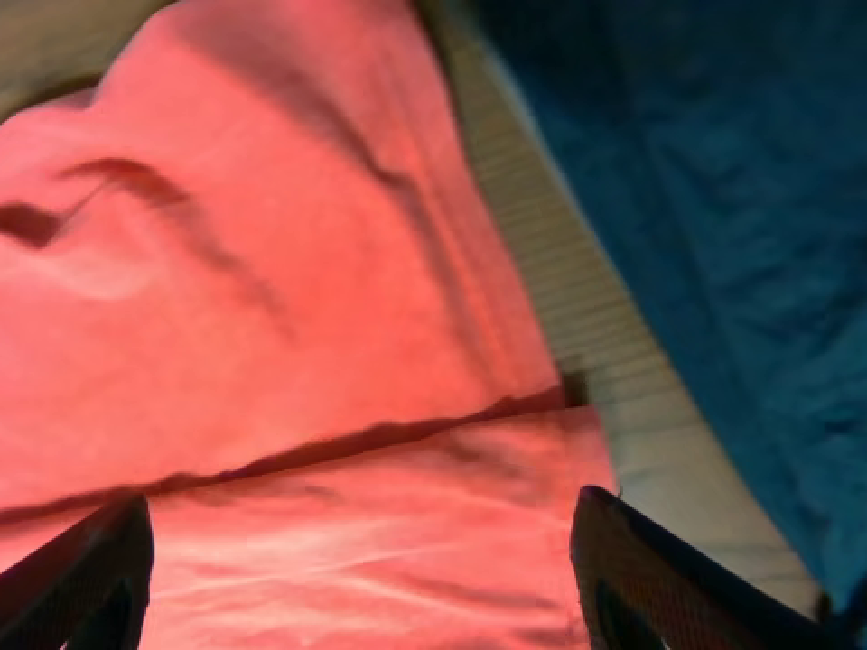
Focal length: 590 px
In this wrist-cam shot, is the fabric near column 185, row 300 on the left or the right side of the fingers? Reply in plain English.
In this image, the fabric near column 185, row 300 sits on the gripper's left.

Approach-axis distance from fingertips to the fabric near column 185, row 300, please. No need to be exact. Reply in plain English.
Looking down the gripper's axis, the fingertips are behind the fabric near column 185, row 300 by 130mm.

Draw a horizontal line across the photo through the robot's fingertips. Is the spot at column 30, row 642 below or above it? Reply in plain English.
In the photo, the spot at column 30, row 642 is below the robot's fingertips.

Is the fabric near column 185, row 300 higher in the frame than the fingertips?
Yes.

